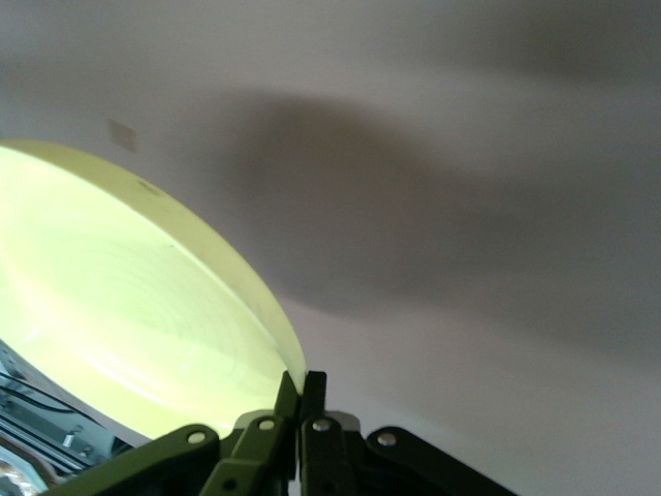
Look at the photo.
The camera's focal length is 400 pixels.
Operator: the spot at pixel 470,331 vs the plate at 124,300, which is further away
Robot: the spot at pixel 470,331
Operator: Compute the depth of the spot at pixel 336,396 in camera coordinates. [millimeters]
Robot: 435 mm
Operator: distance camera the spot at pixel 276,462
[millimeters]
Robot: 104 mm
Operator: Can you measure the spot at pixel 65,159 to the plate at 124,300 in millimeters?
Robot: 81 mm
